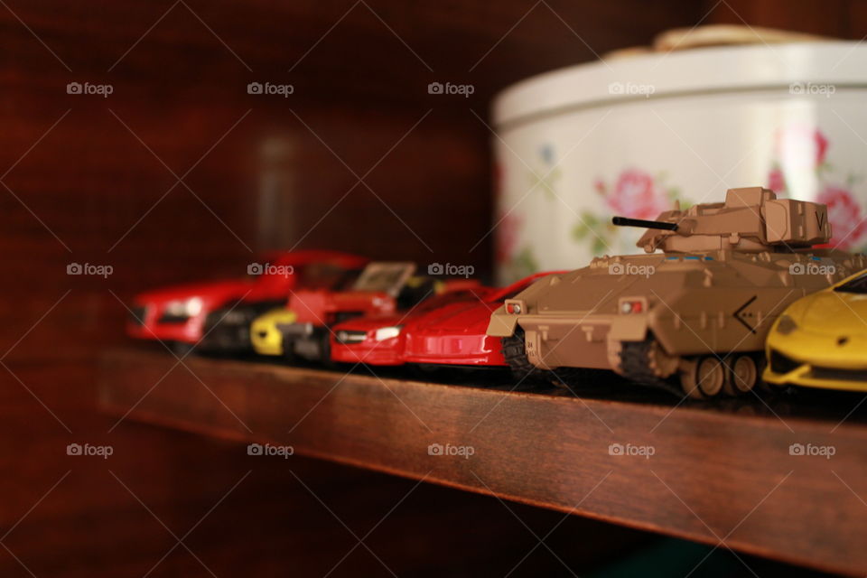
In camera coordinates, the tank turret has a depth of 0.33 m.
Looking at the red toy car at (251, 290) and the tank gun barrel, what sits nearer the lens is the tank gun barrel.
